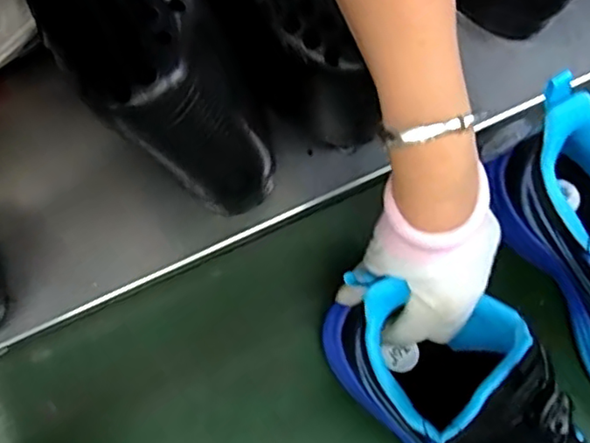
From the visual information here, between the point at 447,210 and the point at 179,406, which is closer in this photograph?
the point at 447,210

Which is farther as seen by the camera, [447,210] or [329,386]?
[329,386]

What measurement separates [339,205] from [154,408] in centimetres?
20.5

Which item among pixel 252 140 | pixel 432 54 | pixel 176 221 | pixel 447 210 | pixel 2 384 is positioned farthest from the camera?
pixel 176 221

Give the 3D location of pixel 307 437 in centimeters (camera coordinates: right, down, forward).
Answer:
(0.8, 15.8, 43.9)

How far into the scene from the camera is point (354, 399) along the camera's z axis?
1.461 feet

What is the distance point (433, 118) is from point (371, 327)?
0.14 m

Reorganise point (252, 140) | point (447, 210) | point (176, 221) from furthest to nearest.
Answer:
point (176, 221) > point (252, 140) > point (447, 210)

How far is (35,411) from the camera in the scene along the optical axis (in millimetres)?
432

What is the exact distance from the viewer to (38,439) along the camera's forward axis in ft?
1.40

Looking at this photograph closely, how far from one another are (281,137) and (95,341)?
21.0 cm

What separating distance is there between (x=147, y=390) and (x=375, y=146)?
0.825 feet

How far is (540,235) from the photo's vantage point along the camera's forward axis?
44.1cm

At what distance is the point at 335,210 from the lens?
0.46m

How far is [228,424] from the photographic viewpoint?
17.34 inches

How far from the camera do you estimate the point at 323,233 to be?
467 mm

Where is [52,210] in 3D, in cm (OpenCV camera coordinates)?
(-22.6, -1.0, 55.3)

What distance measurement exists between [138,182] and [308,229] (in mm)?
194

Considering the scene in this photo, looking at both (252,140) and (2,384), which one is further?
(2,384)

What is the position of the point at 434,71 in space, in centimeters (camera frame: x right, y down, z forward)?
(6.6, -7.1, 28.9)

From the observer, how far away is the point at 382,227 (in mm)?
359

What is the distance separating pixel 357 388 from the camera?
1.397 feet

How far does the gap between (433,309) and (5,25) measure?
32.6 cm
